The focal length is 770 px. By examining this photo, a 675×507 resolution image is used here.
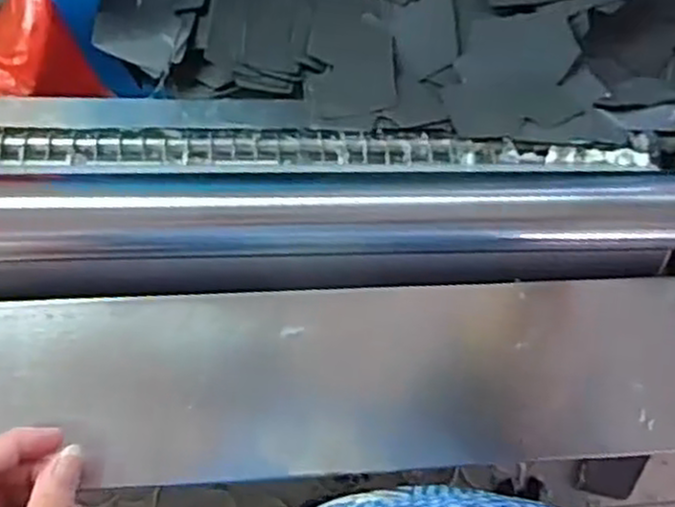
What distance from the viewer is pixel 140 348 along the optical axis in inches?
17.03

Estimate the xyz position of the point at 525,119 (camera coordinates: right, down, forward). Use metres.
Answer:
(0.116, -0.082, 0.485)

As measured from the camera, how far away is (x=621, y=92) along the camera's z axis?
528 millimetres

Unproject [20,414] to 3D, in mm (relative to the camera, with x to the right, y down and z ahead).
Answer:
(-166, 85, 392)

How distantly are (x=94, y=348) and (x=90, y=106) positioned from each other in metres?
0.149

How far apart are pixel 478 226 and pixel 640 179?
9.0cm

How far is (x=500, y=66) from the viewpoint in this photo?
519 mm

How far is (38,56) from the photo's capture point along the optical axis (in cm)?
47.4

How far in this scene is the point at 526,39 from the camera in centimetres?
52.9

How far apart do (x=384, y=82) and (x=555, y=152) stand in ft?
0.380

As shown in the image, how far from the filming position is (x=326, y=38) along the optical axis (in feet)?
1.654

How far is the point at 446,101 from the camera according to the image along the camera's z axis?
1.621 ft

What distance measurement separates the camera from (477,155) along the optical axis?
0.467 meters

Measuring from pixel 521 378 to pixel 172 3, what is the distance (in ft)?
1.361

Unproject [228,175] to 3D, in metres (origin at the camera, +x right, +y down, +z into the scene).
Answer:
(-0.063, -0.044, 0.439)

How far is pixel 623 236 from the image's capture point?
0.435 m

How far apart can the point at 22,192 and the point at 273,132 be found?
0.496 feet

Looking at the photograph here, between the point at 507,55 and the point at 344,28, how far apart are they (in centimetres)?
11.1
